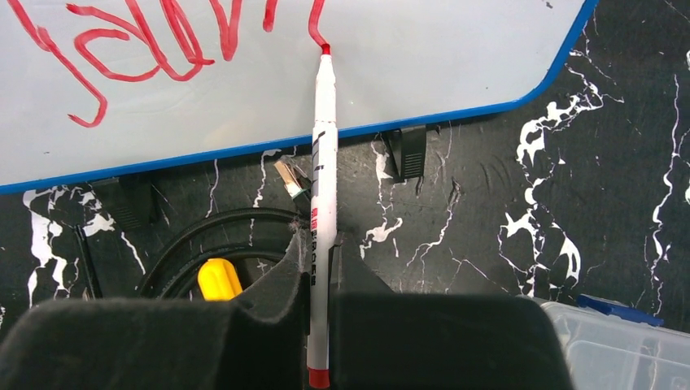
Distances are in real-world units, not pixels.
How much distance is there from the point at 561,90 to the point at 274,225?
190mm

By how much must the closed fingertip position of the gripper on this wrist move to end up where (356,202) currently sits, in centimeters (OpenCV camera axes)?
(1.4, -1.5, 5.7)

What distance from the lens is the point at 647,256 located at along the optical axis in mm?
211

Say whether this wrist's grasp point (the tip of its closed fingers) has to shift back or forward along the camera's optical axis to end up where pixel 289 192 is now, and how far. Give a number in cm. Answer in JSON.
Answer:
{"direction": "forward", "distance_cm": 4.2}

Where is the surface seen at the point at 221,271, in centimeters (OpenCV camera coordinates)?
(-6.4, 3.8, 18.2)

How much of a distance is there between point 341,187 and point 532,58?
0.12 meters

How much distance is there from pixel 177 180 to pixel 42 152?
0.06m

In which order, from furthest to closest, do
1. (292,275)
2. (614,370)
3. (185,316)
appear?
(614,370) > (292,275) > (185,316)

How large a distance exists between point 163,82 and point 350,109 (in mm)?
82

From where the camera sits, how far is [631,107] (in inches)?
8.33

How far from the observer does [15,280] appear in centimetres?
20.0

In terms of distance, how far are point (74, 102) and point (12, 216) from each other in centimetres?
10.9

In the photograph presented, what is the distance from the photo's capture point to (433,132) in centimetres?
20.8

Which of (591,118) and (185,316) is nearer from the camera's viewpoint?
(185,316)

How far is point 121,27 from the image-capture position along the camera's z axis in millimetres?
123

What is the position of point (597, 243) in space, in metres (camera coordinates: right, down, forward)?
(0.152, 0.027, 0.211)

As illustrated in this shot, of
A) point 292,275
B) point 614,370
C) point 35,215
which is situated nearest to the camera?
point 292,275

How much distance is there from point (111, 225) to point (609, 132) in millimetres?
301

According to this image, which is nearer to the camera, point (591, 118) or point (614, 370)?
point (614, 370)

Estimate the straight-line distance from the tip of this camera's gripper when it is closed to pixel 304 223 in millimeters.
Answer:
50

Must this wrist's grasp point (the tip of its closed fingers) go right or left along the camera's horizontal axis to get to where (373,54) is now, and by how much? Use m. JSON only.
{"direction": "right", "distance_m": 0.020}

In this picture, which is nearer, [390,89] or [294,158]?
[390,89]

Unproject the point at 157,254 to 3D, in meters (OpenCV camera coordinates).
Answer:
(-0.109, 0.032, 0.203)

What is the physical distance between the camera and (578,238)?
21.0cm

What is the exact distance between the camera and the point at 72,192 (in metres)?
0.20

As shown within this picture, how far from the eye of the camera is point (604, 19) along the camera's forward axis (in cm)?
21.2

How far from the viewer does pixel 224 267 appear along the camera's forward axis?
0.603 feet
